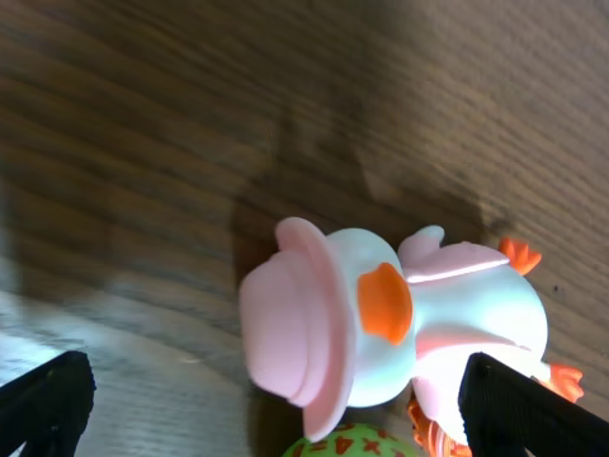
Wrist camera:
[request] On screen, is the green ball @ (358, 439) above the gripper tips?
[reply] no
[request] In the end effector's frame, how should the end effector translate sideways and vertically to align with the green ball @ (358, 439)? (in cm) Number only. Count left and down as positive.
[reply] -3.2, 5.8
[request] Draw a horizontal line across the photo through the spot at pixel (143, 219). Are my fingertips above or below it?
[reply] below
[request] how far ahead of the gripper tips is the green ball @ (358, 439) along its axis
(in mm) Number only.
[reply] 26
